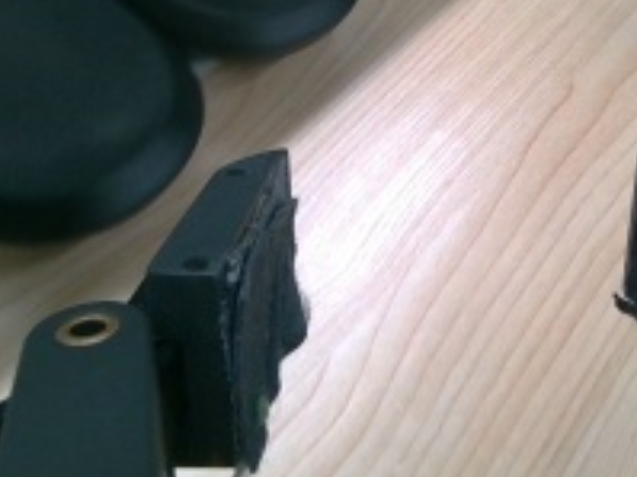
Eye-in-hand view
Query: Estimate the camera's range to pixel (x=100, y=94). Roughly is fine.
Result: approximately 21 cm
Query: Say which is more distant from the camera: pixel (x=388, y=123) or pixel (x=424, y=424).
Result: pixel (x=388, y=123)
Query: I wonder if pixel (x=4, y=337) is further away from the camera than pixel (x=500, y=219). Yes or no?
Result: no
Query: What's the distance from my viewpoint to pixel (x=568, y=97)? Roughly is fine.
Result: approximately 27 cm
Query: Say the depth of pixel (x=302, y=62). Roughly is fine.
Result: approximately 27 cm
